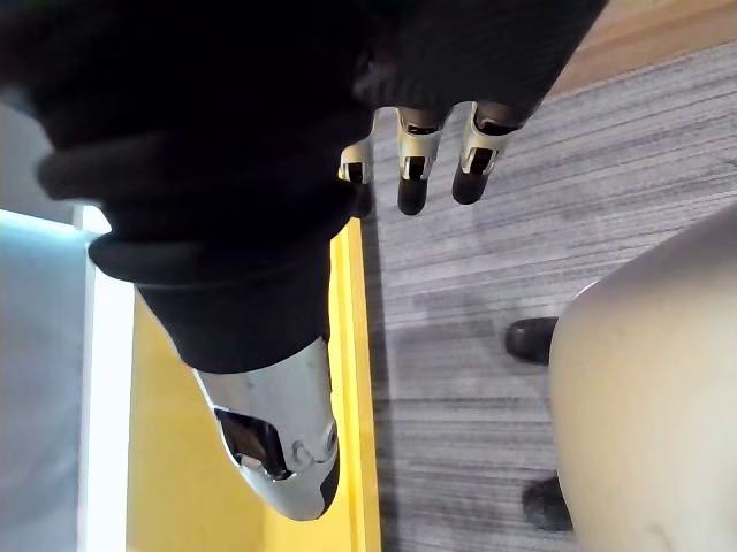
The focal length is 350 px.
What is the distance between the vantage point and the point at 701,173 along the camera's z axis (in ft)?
1.599

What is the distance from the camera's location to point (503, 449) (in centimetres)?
55.0

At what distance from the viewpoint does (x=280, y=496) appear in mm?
68

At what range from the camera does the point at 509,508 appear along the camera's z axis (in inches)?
21.06

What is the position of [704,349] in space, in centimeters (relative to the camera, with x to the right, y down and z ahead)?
(9.2, 1.6, 9.3)

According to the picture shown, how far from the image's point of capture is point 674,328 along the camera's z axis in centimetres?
10.0

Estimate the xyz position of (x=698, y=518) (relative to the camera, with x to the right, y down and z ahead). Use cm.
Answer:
(6.2, 4.2, 6.3)

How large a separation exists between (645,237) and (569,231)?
0.096 m

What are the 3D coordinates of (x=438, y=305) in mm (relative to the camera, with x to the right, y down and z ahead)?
(139, 29, 625)

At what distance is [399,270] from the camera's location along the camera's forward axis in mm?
668

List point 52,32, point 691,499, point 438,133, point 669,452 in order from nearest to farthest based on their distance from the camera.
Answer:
point 52,32, point 691,499, point 669,452, point 438,133

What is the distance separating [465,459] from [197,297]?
622 millimetres

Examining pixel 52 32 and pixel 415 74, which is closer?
pixel 52 32

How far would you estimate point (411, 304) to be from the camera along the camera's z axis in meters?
0.648

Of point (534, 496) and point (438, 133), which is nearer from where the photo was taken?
point (438, 133)

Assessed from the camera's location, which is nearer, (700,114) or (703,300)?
(703,300)

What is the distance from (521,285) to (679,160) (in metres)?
0.276

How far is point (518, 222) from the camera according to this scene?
586 millimetres

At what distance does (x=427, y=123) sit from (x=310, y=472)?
0.120 m

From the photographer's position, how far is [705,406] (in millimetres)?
90

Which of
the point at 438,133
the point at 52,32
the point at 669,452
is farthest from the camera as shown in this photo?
the point at 438,133

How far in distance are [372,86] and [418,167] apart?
0.371ft

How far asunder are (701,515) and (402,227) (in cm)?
63.5
